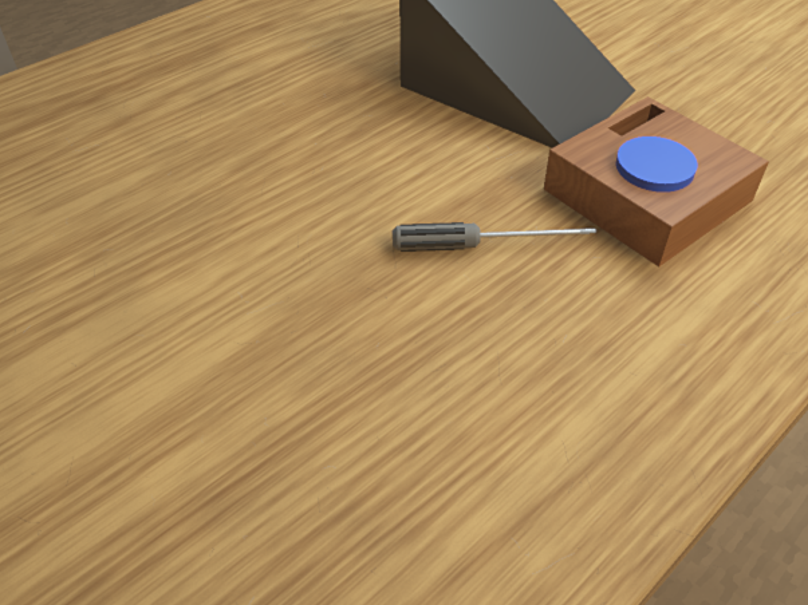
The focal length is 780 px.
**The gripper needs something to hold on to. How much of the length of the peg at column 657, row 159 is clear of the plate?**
0.7 cm

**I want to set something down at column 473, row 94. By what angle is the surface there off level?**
90°

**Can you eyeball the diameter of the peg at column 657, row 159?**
4.9 cm

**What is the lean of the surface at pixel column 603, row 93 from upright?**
58°

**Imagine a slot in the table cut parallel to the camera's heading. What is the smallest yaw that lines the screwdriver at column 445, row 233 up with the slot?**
88°

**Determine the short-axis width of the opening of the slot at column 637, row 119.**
1.2 cm

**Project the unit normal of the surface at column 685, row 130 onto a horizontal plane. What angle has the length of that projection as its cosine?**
90°

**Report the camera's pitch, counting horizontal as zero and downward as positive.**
47°

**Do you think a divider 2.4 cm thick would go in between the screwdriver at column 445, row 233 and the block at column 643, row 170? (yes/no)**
no

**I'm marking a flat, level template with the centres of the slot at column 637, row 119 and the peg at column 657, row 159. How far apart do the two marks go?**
5.4 cm

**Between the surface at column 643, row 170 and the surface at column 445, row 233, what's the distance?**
13.0 cm

